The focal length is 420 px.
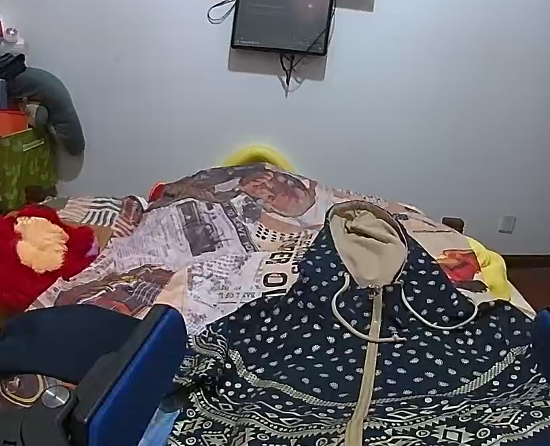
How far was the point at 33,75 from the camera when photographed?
4.890 ft

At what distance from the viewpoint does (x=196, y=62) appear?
1.697 m

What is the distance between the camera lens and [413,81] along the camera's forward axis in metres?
1.679

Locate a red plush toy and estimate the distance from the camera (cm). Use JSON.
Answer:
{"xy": [25, 252], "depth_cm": 69.1}

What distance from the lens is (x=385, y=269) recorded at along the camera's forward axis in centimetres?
67.0

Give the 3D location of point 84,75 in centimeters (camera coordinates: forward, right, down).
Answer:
(172.1, -91.6, -64.8)

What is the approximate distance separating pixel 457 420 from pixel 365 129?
158.3 cm

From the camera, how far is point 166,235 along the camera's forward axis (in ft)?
2.872

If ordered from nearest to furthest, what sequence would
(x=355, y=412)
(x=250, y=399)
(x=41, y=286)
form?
(x=355, y=412)
(x=250, y=399)
(x=41, y=286)

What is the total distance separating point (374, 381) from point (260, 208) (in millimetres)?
582

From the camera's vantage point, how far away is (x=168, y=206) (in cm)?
97.0

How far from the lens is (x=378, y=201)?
42.12 inches

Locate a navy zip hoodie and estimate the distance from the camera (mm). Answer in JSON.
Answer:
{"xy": [358, 432], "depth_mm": 327}

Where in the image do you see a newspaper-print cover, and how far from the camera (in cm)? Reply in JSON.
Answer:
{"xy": [222, 229], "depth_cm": 91.6}

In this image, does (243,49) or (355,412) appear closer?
(355,412)

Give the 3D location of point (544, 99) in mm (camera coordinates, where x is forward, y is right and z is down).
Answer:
(1659, 1296, -598)

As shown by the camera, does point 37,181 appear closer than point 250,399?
No

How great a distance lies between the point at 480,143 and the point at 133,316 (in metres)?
1.734

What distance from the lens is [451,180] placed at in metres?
1.844

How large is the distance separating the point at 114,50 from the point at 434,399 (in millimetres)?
1837
